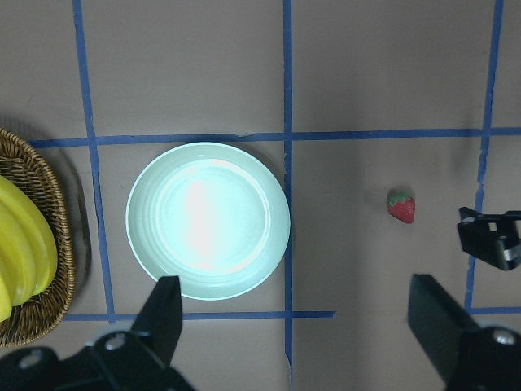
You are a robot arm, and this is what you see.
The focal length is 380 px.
* **L/R of the plate located at (x=207, y=217) w.r.t. gripper:** left
* **the strawberry located at (x=400, y=204) side-to-side offset:** right by 140 millimeters
